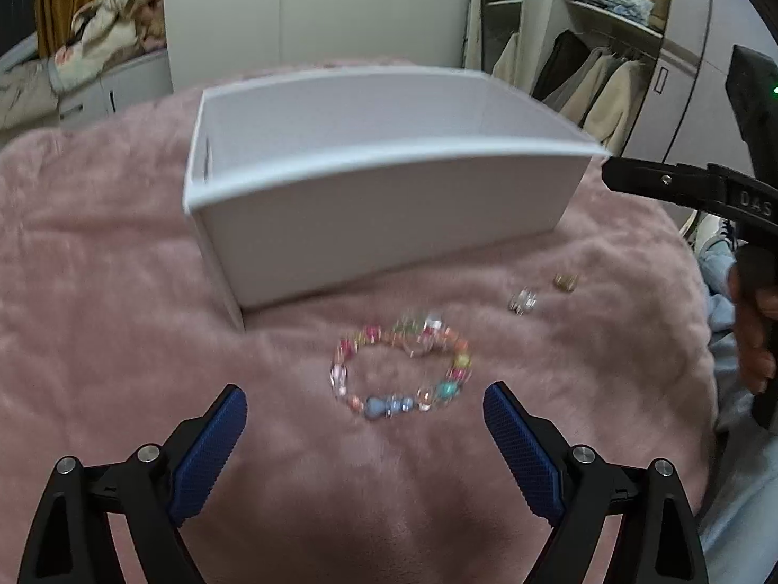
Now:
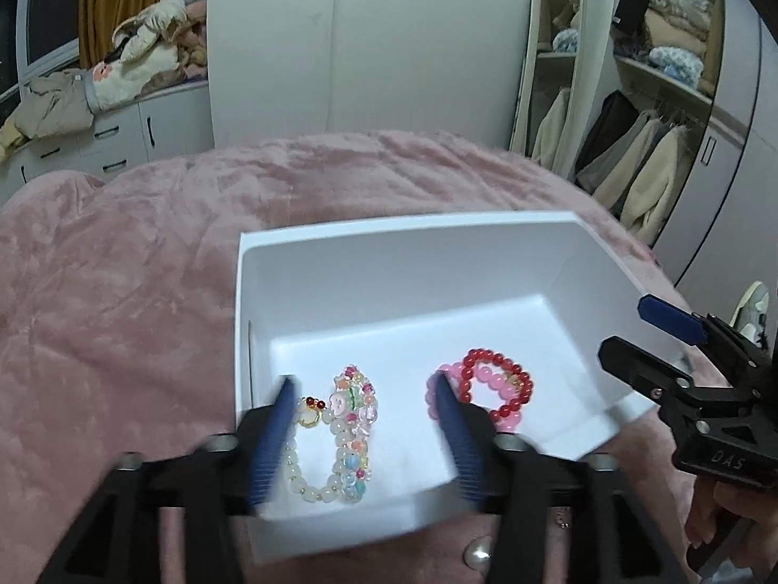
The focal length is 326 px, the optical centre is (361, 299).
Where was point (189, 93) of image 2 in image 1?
[149, 63]
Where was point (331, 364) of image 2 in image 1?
hidden
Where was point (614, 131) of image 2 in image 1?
[566, 67]
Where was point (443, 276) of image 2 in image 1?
[368, 118]
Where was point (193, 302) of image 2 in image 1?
[163, 173]
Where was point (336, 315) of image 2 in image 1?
[281, 155]
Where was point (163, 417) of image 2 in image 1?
[133, 243]
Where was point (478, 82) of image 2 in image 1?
[425, 27]
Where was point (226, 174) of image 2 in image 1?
[190, 100]
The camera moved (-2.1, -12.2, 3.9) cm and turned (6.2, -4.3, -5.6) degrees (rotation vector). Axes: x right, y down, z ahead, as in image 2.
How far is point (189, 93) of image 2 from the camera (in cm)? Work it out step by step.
Match in image 1: (149, 63)
Lens distortion: too large to triangulate
Estimated depth ≈ 96.7 cm
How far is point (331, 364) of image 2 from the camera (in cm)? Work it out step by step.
Match in image 1: hidden, so can't triangulate
Estimated depth ≈ 25.0 cm
